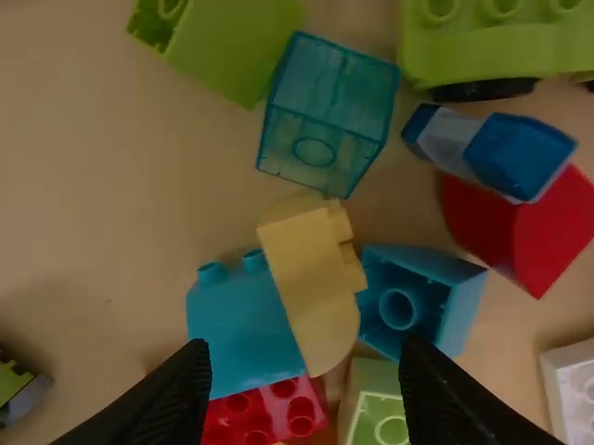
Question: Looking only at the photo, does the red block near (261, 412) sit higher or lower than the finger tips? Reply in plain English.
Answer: The red block near (261, 412) is lower in the photo.

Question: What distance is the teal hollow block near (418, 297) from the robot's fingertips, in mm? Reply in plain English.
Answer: Distance from the claw tips to the teal hollow block near (418, 297) is estimated at 42mm.

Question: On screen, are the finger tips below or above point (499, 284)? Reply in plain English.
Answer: In the picture, the finger tips are below point (499, 284).

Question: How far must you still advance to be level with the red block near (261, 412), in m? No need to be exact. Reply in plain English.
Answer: The remaining forward travel before the fingers are even with the red block near (261, 412) is 0.01m.

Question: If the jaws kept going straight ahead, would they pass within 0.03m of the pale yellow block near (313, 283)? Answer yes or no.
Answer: Yes.

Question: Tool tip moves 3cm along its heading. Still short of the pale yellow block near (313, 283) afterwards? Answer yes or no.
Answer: No.

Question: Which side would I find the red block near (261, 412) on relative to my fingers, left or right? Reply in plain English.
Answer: Measured against the claw, the red block near (261, 412) lies left.

